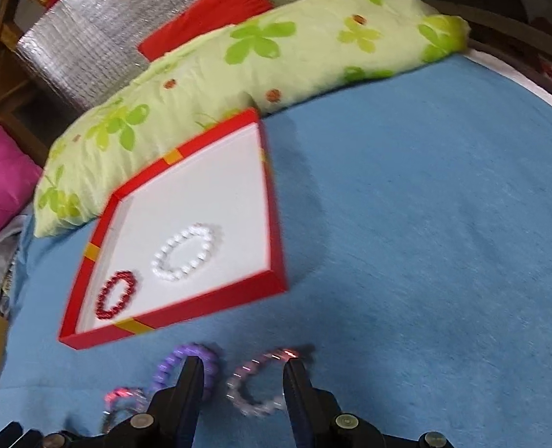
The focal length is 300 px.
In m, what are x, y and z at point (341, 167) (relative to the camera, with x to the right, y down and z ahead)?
(0.061, -0.054, 0.276)

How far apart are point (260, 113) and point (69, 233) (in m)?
0.467

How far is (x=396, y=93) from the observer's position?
33.1cm

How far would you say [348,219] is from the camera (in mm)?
230

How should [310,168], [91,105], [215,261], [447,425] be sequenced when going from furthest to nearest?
[91,105] > [310,168] > [215,261] > [447,425]

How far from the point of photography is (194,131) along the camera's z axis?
39.6 centimetres

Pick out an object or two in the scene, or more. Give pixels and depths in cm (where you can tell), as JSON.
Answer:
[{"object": "red tray", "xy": [186, 308], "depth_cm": 21.2}, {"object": "small pink bracelet", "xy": [257, 383]}, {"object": "red bead bracelet", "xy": [115, 294]}, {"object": "white bead bracelet", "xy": [186, 252]}, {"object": "green floral pillow", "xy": [244, 69], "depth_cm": 35.1}, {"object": "purple bracelet", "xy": [208, 356]}]

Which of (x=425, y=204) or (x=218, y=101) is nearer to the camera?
(x=425, y=204)

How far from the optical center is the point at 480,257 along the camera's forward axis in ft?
0.538

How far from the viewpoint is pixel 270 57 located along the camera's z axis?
13.65 inches

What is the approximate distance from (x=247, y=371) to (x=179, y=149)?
0.331 metres

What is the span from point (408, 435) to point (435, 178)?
0.190 m

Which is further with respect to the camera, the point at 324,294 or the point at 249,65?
the point at 249,65

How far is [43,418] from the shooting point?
0.731ft

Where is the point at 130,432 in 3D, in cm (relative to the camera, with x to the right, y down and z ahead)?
(-3.9, 5.5, 6.0)

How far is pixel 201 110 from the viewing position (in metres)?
0.376

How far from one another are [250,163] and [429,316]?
246 millimetres

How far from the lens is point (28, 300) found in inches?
17.75
